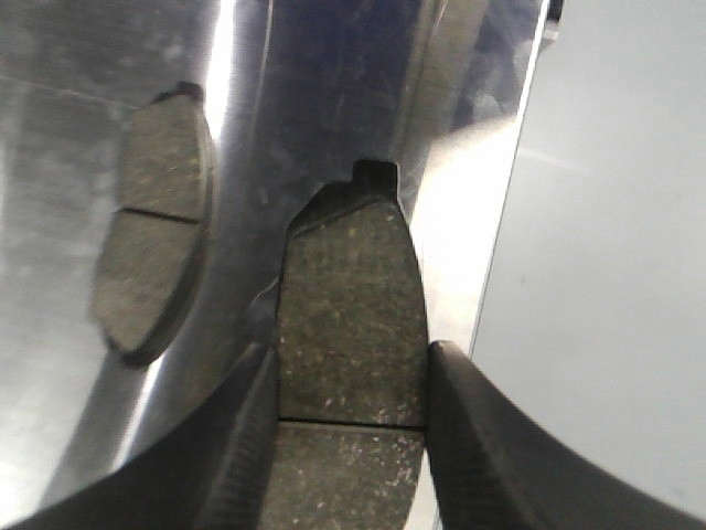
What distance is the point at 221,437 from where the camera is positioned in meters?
0.079

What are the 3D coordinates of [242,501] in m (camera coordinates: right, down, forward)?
(-0.016, 0.036, 0.079)

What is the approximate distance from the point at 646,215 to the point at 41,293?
0.955 meters

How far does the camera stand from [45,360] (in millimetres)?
221

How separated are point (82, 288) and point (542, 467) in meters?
0.204

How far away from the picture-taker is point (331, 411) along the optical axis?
115mm

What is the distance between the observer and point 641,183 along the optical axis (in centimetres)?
94.5

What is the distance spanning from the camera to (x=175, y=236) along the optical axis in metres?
0.219

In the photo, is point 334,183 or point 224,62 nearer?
point 334,183

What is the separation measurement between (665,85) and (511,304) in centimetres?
45.6

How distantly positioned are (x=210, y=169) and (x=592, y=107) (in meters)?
0.893

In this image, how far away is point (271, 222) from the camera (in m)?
0.230

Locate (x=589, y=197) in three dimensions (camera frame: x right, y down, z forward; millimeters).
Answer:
(408, -84, 947)

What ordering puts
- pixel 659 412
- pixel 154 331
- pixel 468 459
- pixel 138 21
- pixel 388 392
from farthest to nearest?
1. pixel 659 412
2. pixel 138 21
3. pixel 154 331
4. pixel 388 392
5. pixel 468 459

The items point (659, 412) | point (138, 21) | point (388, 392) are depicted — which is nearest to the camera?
point (388, 392)

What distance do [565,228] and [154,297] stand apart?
0.858 m

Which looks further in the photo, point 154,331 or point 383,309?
point 154,331

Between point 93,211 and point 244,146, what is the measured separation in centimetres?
6.8

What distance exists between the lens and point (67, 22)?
0.241 m

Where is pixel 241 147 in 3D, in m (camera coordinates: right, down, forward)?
(-0.047, -0.042, 0.233)

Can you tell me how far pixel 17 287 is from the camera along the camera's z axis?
0.225 metres

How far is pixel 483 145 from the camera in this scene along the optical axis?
9.20 inches
